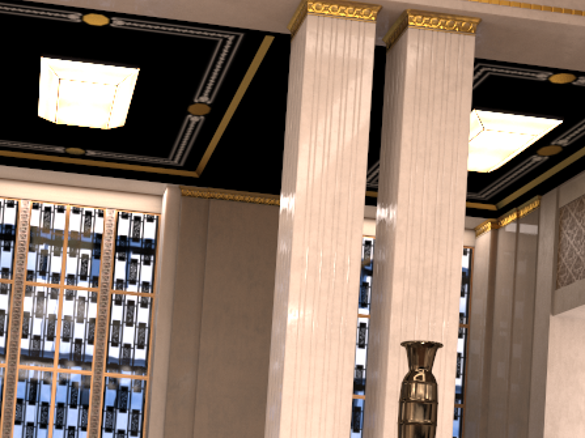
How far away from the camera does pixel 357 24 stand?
40.0 feet

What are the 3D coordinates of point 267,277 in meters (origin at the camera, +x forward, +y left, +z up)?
(18.35, 0.38, -0.91)

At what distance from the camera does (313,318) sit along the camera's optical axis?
11356 mm

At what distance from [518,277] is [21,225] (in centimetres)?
779

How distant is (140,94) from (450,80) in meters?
4.60

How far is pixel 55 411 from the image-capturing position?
17691mm

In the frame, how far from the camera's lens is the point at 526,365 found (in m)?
17.6

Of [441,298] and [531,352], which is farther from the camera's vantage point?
[531,352]

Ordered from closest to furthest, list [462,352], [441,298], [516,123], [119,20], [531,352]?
1. [441,298]
2. [119,20]
3. [516,123]
4. [531,352]
5. [462,352]

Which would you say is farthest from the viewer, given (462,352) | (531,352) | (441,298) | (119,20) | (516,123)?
(462,352)

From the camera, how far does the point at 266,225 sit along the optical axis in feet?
60.8

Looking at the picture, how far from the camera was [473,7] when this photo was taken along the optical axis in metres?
12.3

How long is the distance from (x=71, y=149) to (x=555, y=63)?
7.28 metres

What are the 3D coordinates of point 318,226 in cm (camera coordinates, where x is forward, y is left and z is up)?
(1161, -25, -8)

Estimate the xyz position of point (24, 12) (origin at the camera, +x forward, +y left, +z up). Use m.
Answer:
(13.01, 2.93, 2.23)

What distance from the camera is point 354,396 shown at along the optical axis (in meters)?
18.8

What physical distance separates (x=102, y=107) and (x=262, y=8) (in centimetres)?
351

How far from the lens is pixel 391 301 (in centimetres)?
1159

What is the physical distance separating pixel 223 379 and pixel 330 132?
6898 mm

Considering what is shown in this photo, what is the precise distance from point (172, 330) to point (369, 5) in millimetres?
7204

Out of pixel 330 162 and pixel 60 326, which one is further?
pixel 60 326

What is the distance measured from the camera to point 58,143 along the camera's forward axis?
17.1 m

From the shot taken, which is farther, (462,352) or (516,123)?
(462,352)
